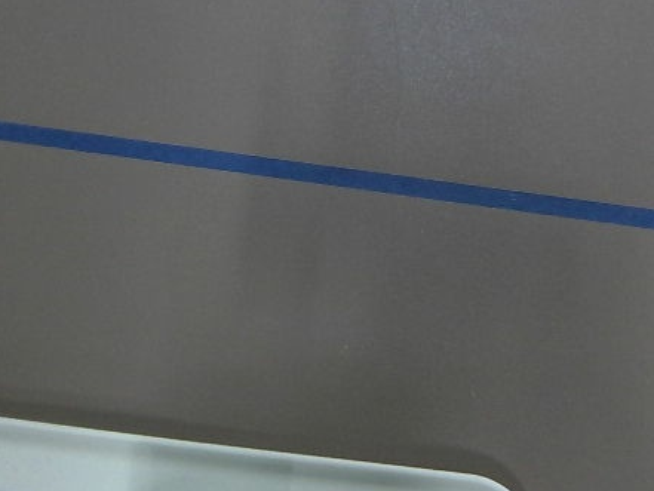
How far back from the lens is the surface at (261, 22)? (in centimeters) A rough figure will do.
I'd estimate 37 cm.
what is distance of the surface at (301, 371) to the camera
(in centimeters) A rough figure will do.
That's 34 cm.
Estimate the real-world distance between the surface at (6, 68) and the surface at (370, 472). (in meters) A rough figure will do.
About 0.28 m apart.
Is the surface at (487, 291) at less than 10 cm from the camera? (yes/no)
No
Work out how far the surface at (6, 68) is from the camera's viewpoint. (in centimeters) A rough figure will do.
The depth is 37 cm.
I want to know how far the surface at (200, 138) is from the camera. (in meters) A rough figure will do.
0.36 m, roughly.
